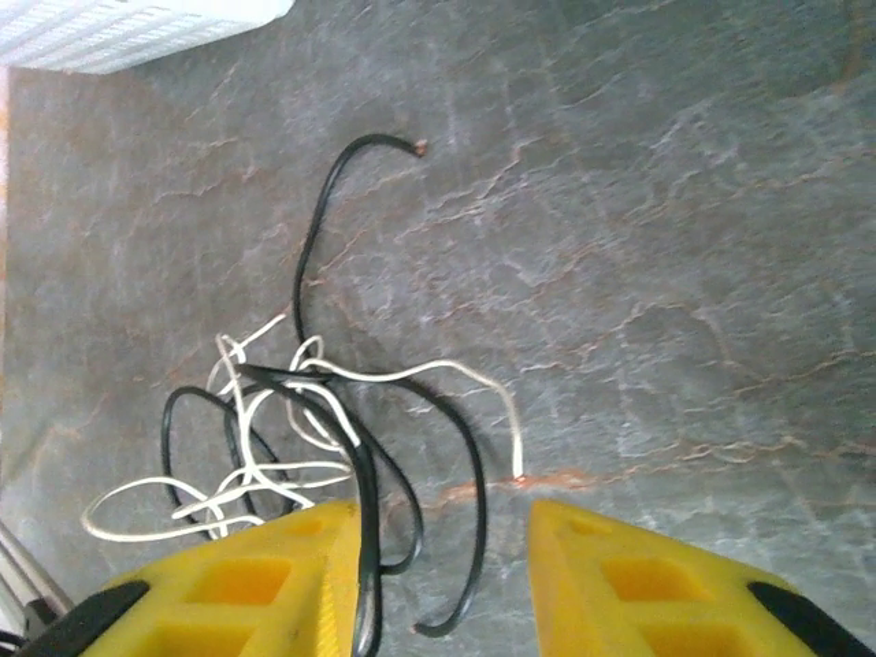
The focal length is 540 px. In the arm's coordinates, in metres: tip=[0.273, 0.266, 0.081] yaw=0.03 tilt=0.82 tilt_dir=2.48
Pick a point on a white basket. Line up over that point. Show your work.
White basket: pixel (56, 34)
Where the gripper would land: (599, 460)
Gap right in the image ≈ -0.204 m
Gap up in the image ≈ 0.161 m
Image right, in the arm's axes = (cos(yaw), sin(yaw)) = (cos(0.03), sin(0.03)) = (1.000, 0.030)
Image up, in the arm's axes = (-sin(yaw), cos(yaw)) = (-0.030, 1.000)
Move = gap right · image right + gap up · image up = -0.204 · (1.000, 0.030) + 0.161 · (-0.030, 1.000) = (-0.209, 0.155) m
Goal = tip + move = (0.273, 0.266) + (-0.209, 0.155) = (0.064, 0.421) m
Length of the move = √((-0.209)² + 0.155²) = 0.260 m
Lined up to begin with (within 0.02 m)? 0.260 ≥ 0.02, so no
